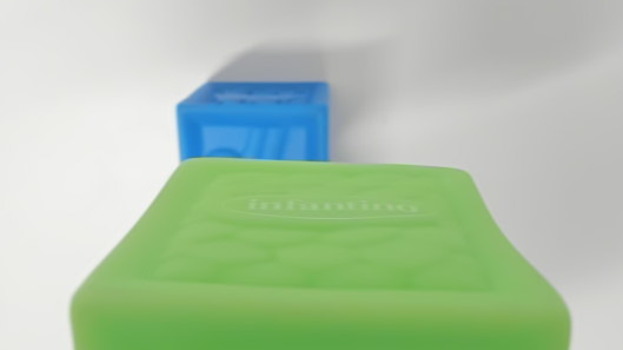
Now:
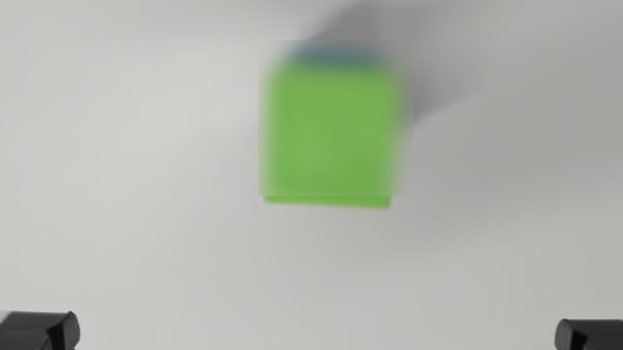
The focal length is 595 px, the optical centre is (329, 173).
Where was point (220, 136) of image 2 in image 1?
[128, 191]
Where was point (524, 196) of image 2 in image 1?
[529, 246]
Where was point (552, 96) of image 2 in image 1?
[558, 116]
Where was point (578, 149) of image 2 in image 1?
[596, 183]
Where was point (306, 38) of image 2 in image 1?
[227, 60]
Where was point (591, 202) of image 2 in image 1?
[617, 250]
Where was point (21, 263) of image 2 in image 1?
out of view
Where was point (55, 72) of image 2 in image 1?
out of view
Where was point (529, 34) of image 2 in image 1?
[522, 38]
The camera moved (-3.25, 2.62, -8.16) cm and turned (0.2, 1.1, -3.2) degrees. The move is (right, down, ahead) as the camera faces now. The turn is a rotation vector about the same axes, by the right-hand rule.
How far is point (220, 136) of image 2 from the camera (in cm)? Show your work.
Match in image 1: (128, 191)
Lens distortion: small
With the camera's turn undone = (128, 191) rotated by (-0.2, -1.1, 3.2) degrees = (114, 182)
Disparity in x = 114 - 220 = -106 px
Pixels from centre = 114 - 329 = -215 px
Depth = (focal length · move right - pixels from centre · move ahead) / disparity = (595 · (-3.25) - (-215) · (-8.16)) / (-106) = (-1933.75 - 1754.4) / (-106) = -3688.15 / (-106) = 34.8 cm
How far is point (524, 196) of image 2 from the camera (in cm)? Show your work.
Match in image 1: (529, 246)
Lens distortion: small
With the camera's turn undone = (529, 246) rotated by (-0.2, -1.1, 3.2) degrees = (512, 258)
Disparity in y = 258 - 196 = 62 px
Pixels from centre = 258 - 173 = 85 px
Depth = (focal length · move down - pixels from centre · move ahead) / disparity = (595 · 2.62 - 85 · (-8.16)) / 62 = (1558.9 - (-693.6)) / 62 = 2252.5 / 62 = 36.3 cm
